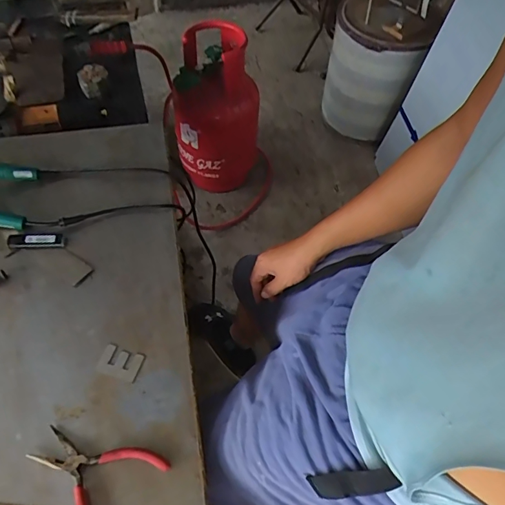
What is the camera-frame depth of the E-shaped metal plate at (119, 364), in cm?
56.8
